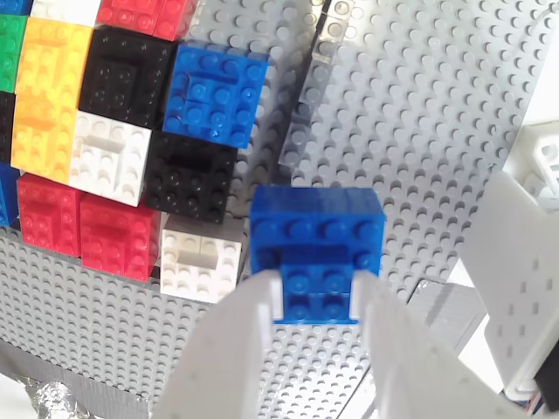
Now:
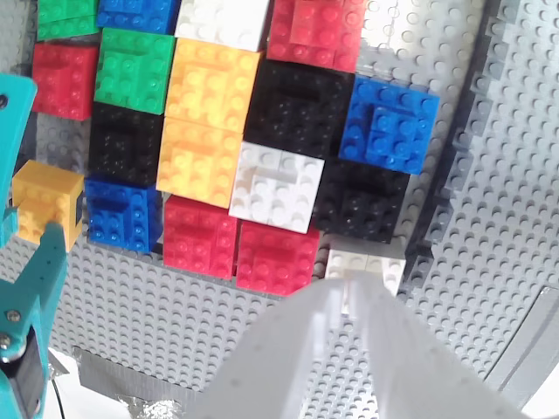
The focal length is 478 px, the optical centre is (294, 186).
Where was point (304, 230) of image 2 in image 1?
[134, 204]
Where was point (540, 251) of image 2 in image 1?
[412, 239]
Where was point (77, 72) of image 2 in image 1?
out of view
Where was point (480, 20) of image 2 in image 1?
out of view
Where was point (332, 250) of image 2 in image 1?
[164, 230]
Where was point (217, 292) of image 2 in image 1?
[64, 268]
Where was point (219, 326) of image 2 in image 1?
[71, 303]
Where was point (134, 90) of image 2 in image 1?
out of view
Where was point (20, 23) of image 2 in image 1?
out of view
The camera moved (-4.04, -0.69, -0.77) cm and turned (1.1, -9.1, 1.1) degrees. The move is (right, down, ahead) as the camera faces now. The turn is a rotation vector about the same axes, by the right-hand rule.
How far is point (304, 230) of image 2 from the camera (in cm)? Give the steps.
In image 1: (134, 204)
Lens distortion: too large to triangulate
Estimated depth: about 20.1 cm
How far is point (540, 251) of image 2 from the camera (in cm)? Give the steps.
In image 1: (412, 239)
Lens distortion: too large to triangulate
Estimated depth: about 22.9 cm
